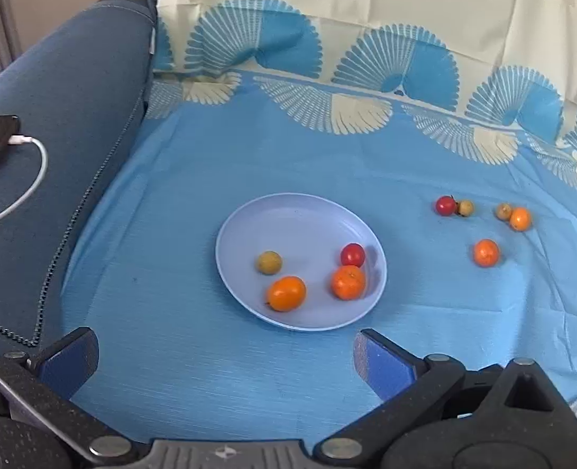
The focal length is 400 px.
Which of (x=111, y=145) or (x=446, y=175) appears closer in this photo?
(x=111, y=145)

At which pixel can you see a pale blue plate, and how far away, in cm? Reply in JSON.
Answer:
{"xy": [292, 211], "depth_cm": 50.1}

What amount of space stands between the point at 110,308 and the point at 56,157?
0.17 m

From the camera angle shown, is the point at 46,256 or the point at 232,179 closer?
the point at 46,256

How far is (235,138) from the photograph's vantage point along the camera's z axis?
596mm

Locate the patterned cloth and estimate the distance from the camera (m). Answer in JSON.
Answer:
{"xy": [397, 95], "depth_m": 0.740}

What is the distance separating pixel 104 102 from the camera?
47.1cm

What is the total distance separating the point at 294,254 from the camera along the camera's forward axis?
46.4 centimetres

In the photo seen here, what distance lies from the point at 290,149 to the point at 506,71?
0.53m

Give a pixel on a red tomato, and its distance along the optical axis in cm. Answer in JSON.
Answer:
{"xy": [351, 254], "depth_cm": 45.2}

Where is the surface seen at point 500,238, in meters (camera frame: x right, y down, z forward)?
(0.328, 0.005, 0.542)

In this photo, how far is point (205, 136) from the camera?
588mm

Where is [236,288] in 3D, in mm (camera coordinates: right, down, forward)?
(-54, 57, 410)

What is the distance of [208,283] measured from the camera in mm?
422

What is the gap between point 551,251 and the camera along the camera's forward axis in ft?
1.77

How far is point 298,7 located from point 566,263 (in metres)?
0.63

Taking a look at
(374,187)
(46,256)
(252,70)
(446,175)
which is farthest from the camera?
(252,70)

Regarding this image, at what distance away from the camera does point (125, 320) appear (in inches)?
14.73

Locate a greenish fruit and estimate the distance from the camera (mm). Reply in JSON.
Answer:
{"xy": [269, 263], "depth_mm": 432}

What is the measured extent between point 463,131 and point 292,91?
1.148 feet

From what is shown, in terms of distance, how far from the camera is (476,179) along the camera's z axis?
62.3cm
